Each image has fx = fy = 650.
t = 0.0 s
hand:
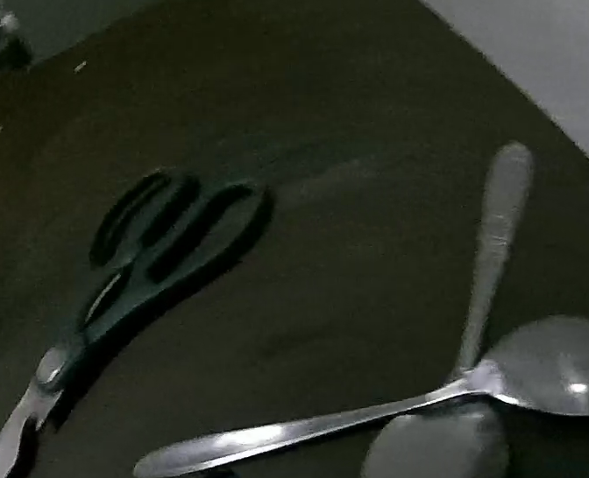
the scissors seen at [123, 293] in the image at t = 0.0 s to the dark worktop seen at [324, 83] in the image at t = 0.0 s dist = 160 mm
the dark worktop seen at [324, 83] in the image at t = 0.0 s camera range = 350 mm
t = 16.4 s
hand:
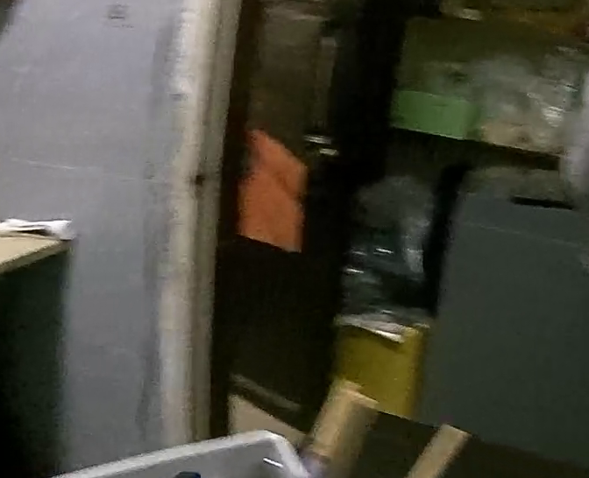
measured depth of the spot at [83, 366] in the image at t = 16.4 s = 1166 mm
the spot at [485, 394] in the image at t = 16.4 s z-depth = 1252 mm
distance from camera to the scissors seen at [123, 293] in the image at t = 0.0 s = 270 mm
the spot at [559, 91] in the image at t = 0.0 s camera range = 258 mm
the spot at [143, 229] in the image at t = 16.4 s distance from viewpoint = 1044 mm
